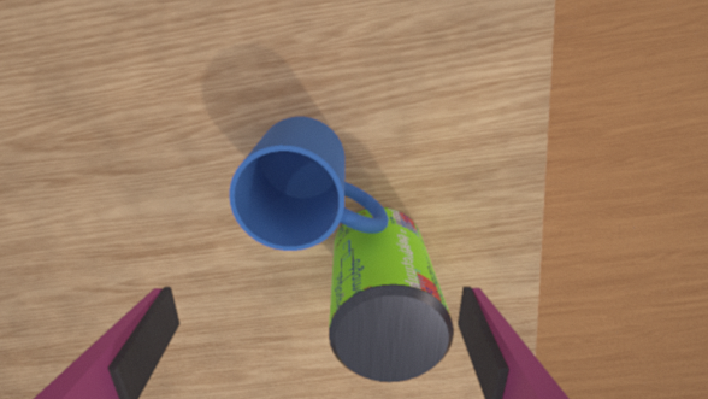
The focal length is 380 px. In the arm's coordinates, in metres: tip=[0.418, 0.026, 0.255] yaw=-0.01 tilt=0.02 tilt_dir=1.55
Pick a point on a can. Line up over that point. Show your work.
Can: at (387, 303)
Going straight down, the gripper lands at: (334, 145)
Gap right in the picture ≈ 0.031 m
Gap up in the picture ≈ -0.061 m
Picture right, in the arm's axes = (cos(yaw), sin(yaw)) = (cos(-0.01), sin(-0.01)) = (1.000, -0.010)
Picture up, in the arm's axes = (-sin(yaw), cos(yaw)) = (0.010, 1.000)
Move = gap right × picture right + gap up × picture up = 0.031 × (1.000, -0.010) + (-0.061) × (0.010, 1.000) = (0.030, -0.061) m
Target = tip + move = (0.418, 0.026) + (0.030, -0.061) = (0.448, -0.035) m
Distance to move = √(0.030² + (-0.061)²) = 0.068 m
Lined up before moving (within 0.02 m)? 0.068 ≥ 0.02, so no
